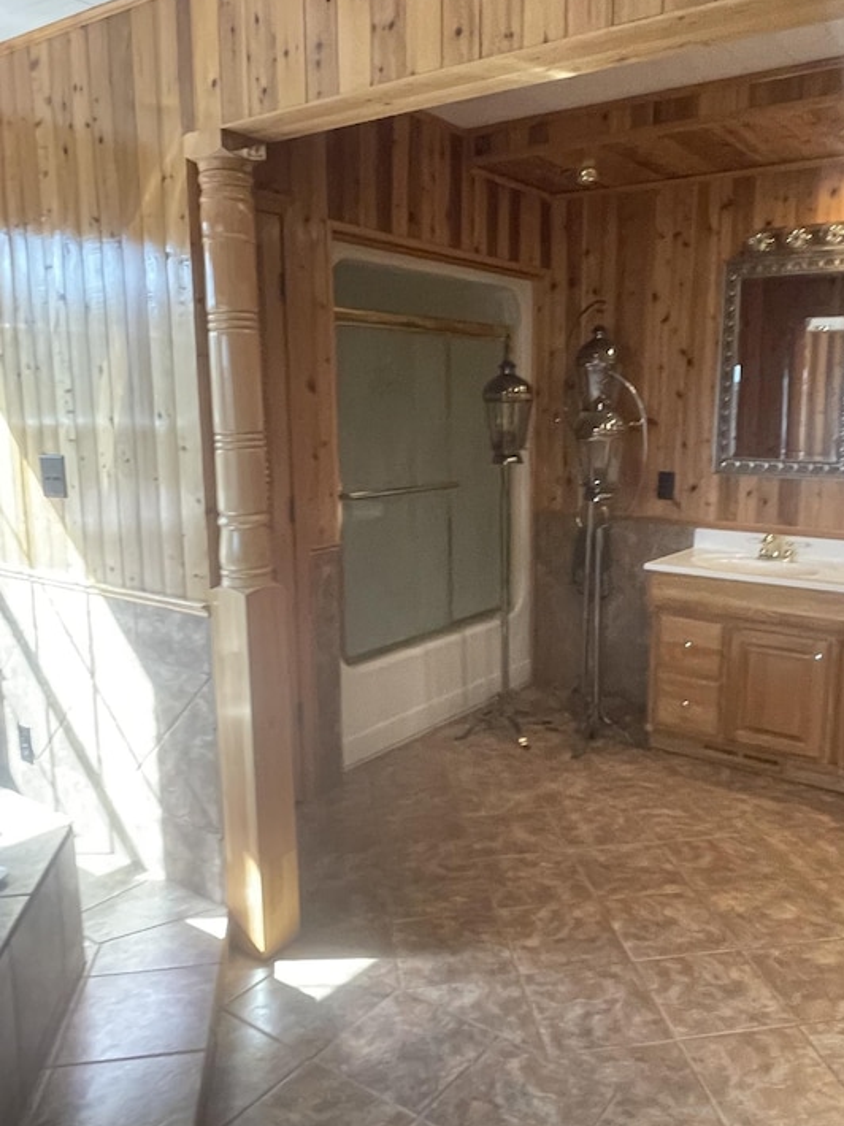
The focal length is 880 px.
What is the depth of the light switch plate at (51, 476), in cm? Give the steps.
Edges: (51, 453), (55, 499)
Physical span ≈ 14.4 cm
Span in pixels = √((55 − 51)² + (499 − 453)²) = 46 px
Distance from the camera = focal length × physical span / span in pixels = 880 × 14.4 / 46 = 275.5 cm
